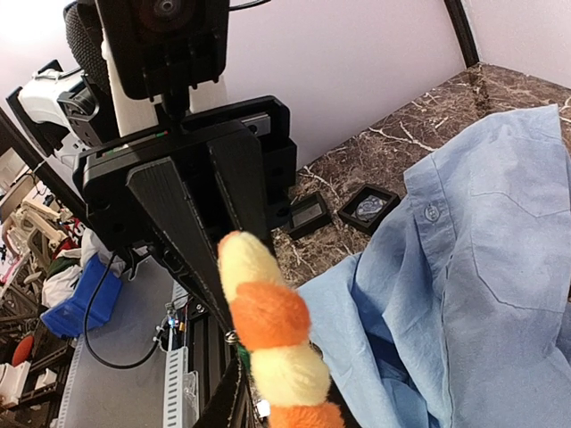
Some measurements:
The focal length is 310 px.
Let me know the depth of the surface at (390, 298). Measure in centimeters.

approx. 22 centimetres

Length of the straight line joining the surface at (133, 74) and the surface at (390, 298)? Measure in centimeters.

approx. 22 centimetres

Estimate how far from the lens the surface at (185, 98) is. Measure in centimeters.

approx. 11 centimetres

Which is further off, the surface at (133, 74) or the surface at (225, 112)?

the surface at (225, 112)

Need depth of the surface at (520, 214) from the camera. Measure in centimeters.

approx. 16 centimetres

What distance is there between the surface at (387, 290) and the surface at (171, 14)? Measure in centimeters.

approx. 25 centimetres

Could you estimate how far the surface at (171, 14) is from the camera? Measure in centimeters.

approx. 7 centimetres

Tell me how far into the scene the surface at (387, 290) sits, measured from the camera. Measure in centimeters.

approx. 24 centimetres

